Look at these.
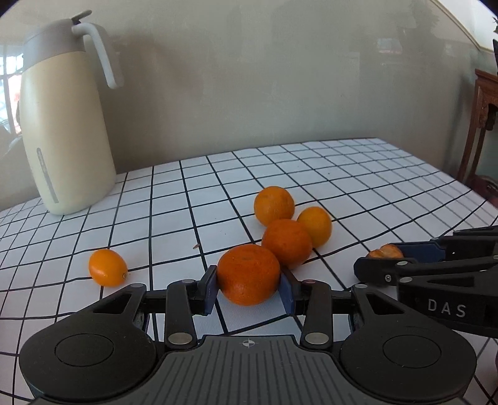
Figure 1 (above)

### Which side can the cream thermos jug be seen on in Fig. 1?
left

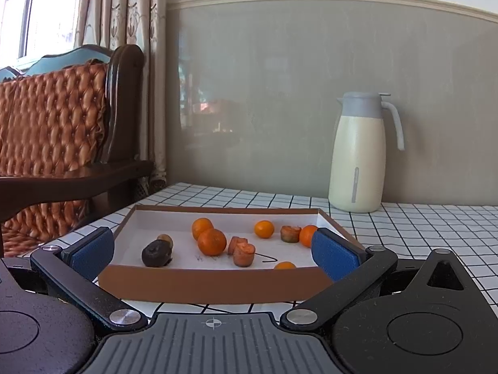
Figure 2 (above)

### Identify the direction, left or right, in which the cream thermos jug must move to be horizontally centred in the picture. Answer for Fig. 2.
left

